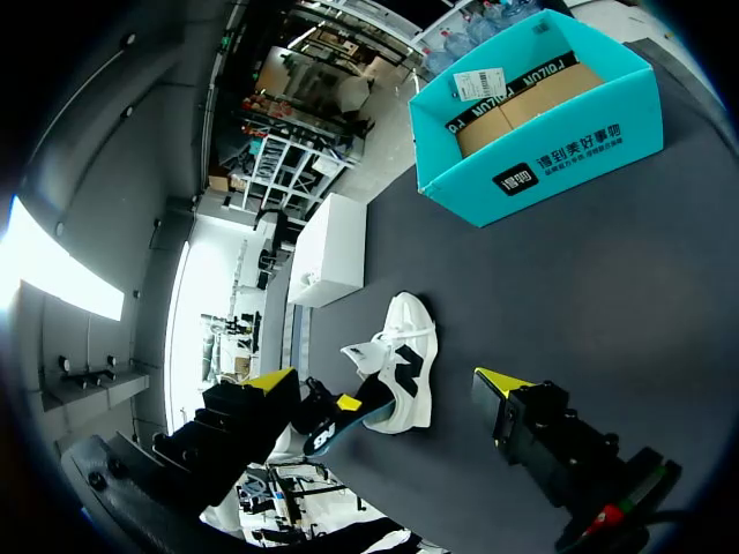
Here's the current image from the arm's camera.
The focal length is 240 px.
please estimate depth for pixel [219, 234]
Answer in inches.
149.4 in
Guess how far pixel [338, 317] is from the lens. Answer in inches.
32.9 in
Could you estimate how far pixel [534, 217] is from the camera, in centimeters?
33.2 cm
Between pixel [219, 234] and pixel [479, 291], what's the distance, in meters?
4.880 m
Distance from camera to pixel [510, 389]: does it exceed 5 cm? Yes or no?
Yes
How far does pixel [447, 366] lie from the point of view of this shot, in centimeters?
42.4 cm
